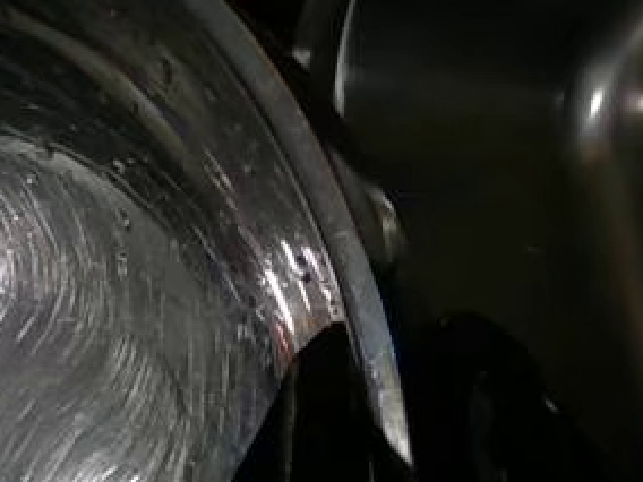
Between the point at (465, 26) and the point at (304, 293), which is at greater depth? Answer in a sentence.
Between the point at (465, 26) and the point at (304, 293), the greater distance from the camera belongs to the point at (465, 26).
Which would the camera see as farther away: the point at (288, 297) or the point at (279, 412)? Answer in a sentence.
Given the point at (288, 297) and the point at (279, 412), the farther one from the lens is the point at (288, 297).
Say how far the point at (304, 293) is from the point at (465, 26). A rough figure will do. Answer in a sentence.
Going straight from the point at (304, 293) to the point at (465, 26) covers 44 cm.
Is the point at (189, 80) or the point at (567, 41) the nearer one? Answer in a sentence.
Of the point at (189, 80) and the point at (567, 41), the lower depth value goes to the point at (189, 80).
